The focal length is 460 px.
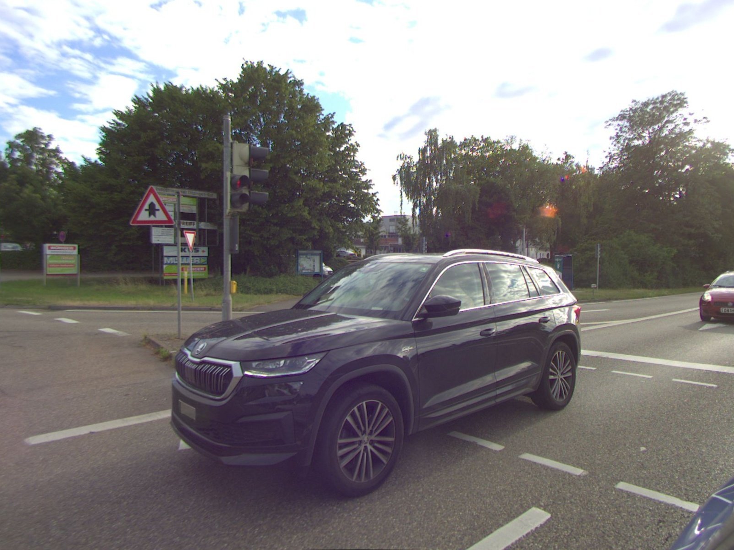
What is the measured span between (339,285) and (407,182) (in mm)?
40066

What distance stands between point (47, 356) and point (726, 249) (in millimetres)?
61668

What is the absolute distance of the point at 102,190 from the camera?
22.9 metres

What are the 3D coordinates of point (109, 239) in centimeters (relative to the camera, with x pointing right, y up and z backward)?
(-1554, 203, -2722)

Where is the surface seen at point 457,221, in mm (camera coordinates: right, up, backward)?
(8956, 5128, -45276)

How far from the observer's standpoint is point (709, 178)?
1805 inches

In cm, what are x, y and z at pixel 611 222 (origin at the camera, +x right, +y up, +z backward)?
(2511, 513, -4714)

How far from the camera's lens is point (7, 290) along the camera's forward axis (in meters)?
18.6

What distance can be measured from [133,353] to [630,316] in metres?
13.6

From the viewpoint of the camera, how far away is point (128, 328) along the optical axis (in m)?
10.8

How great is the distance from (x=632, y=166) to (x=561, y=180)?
7461 mm

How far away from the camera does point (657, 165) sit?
43.0 meters

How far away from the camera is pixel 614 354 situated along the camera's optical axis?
7.84 meters

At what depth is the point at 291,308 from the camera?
4.26m

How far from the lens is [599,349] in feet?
27.0

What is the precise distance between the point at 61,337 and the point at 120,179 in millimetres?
15715

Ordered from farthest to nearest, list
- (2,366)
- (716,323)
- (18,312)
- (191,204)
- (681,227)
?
(681,227) > (18,312) > (716,323) > (191,204) > (2,366)

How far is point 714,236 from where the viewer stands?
146 ft

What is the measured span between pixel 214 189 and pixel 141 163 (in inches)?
156

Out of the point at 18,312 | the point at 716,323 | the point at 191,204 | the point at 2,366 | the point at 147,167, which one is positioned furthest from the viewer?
the point at 147,167

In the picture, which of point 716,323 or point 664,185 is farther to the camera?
point 664,185

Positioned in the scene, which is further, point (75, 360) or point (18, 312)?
point (18, 312)

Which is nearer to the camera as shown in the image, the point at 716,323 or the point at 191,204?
the point at 191,204
